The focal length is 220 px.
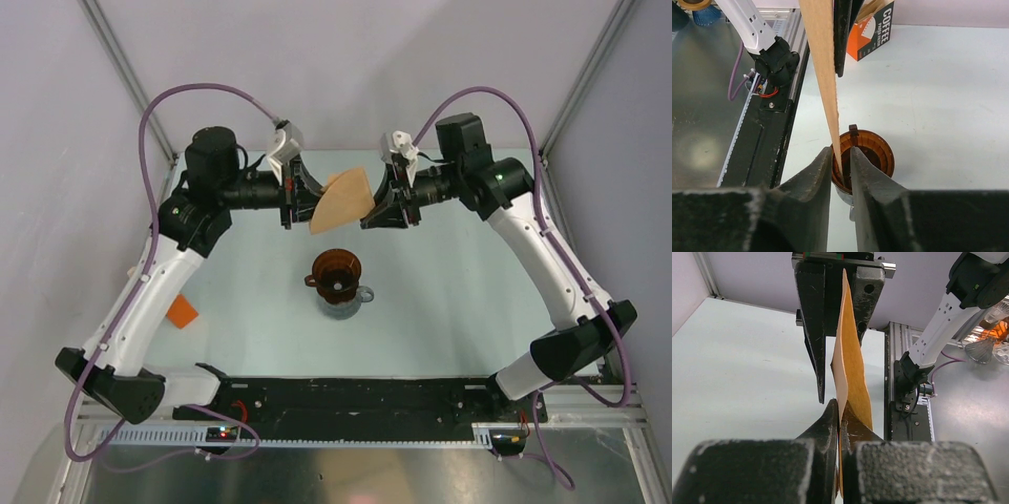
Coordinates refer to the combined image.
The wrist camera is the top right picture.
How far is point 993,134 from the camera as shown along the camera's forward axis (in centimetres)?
50.8

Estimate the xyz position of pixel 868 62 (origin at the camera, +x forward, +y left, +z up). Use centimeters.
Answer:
(62.8, -8.2, 18.4)

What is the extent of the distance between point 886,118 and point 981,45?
379 millimetres

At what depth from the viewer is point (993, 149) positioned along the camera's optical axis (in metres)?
0.493

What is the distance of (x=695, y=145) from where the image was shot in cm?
55.2

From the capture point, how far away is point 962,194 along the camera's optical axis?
3.3 centimetres

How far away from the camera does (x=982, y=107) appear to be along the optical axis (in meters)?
0.542

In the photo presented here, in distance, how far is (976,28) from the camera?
0.664 meters

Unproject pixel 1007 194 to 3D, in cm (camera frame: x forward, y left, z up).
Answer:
(3.3, -2.6, -1.1)

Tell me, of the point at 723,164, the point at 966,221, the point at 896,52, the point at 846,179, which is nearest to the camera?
the point at 966,221

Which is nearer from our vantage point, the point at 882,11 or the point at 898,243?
the point at 898,243

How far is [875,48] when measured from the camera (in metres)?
0.641

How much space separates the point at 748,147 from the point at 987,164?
0.563 meters

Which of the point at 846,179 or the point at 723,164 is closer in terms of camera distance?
the point at 846,179

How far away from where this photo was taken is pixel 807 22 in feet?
0.346

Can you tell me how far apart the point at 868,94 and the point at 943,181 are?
0.913 ft

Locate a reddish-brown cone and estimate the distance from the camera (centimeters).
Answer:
[877, 148], 35.6 centimeters

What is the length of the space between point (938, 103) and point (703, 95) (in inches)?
25.68
